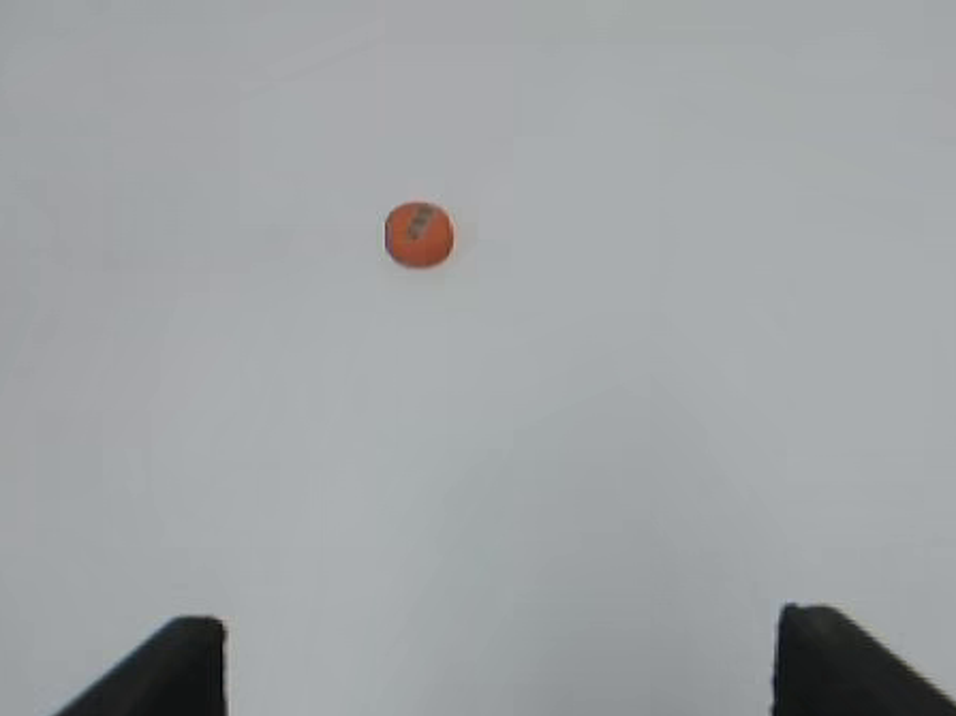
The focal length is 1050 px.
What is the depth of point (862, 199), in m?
0.488
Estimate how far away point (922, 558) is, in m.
0.394
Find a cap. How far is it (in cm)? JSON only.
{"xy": [418, 231], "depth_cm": 44.7}
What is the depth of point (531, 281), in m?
0.453
